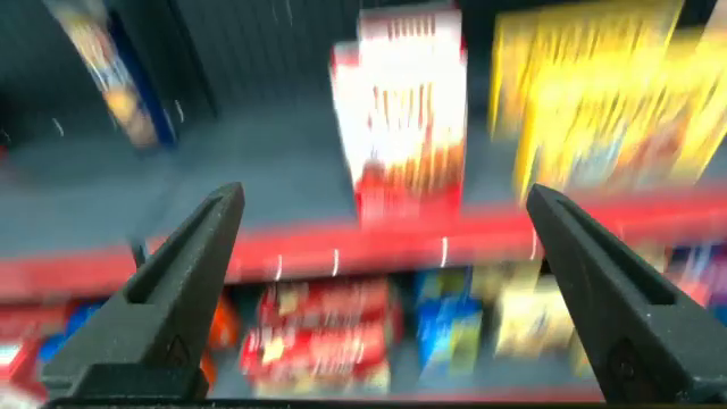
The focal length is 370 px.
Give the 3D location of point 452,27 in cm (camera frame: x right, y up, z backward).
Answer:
(8.6, 16.3, -35.2)

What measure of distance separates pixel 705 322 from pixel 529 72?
39.1cm

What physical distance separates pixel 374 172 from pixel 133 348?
26.5cm

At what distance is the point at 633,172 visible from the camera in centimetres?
34.9

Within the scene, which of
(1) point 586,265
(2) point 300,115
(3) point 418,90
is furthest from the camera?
(2) point 300,115

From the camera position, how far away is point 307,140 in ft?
1.547

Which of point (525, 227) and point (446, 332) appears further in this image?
point (446, 332)

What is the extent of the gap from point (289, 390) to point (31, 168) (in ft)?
1.668

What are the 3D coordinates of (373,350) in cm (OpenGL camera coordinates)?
(1.8, -22.9, -57.3)

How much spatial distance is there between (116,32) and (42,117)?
268mm

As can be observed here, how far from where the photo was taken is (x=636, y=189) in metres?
0.341

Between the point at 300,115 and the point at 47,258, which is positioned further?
the point at 300,115

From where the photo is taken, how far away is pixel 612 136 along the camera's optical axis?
1.069ft

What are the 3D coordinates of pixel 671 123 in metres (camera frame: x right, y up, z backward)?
(0.270, 0.067, -0.323)

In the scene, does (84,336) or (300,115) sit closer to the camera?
(84,336)

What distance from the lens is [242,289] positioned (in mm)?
718

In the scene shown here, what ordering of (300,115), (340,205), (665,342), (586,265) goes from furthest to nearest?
(300,115), (340,205), (586,265), (665,342)

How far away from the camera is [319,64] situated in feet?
1.756

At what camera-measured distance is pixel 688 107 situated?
315 mm

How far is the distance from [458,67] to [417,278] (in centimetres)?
49.7

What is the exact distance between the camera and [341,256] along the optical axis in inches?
14.37

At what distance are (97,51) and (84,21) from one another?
1.29 inches

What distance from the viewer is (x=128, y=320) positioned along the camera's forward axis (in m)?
0.072
